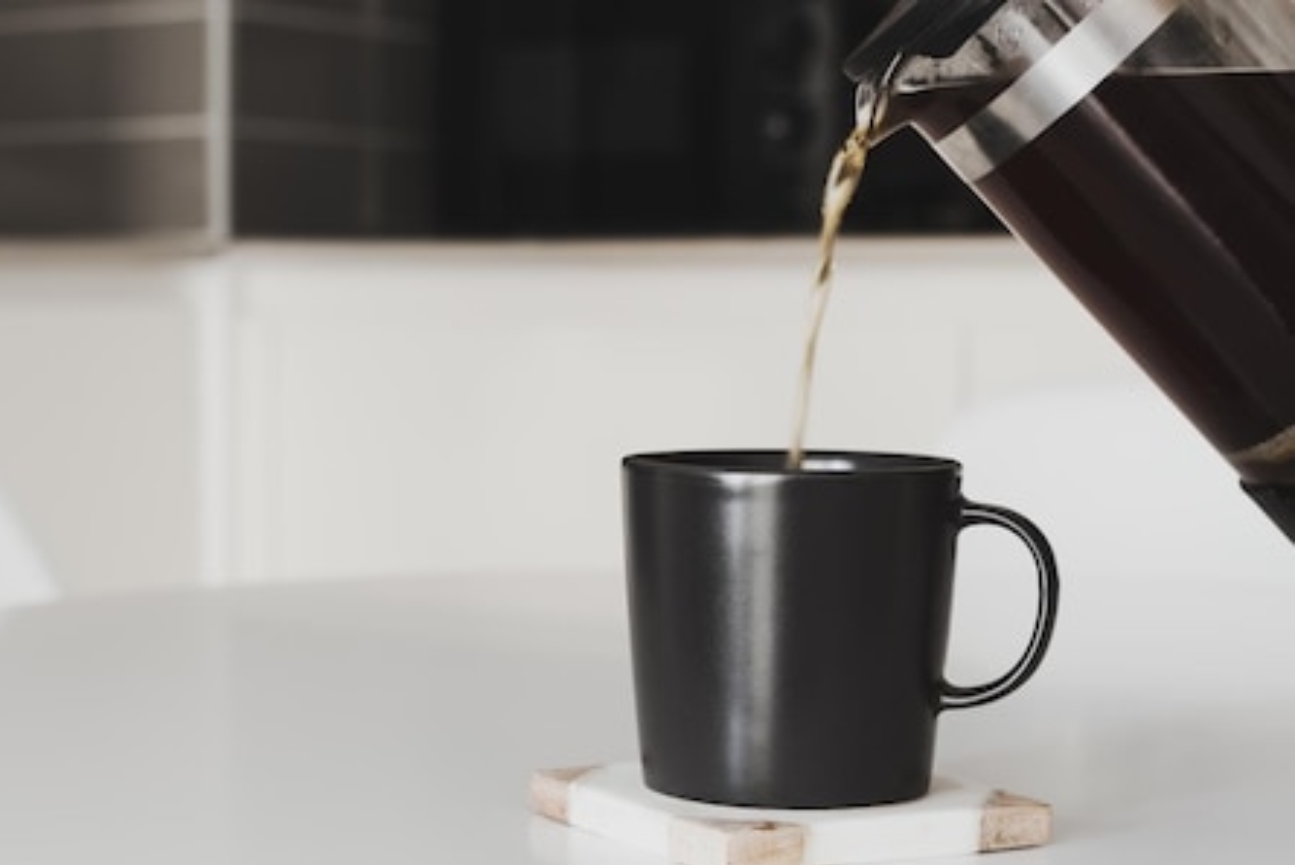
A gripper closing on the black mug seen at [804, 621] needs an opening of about 11 centimetres.
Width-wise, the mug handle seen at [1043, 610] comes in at 3 centimetres.
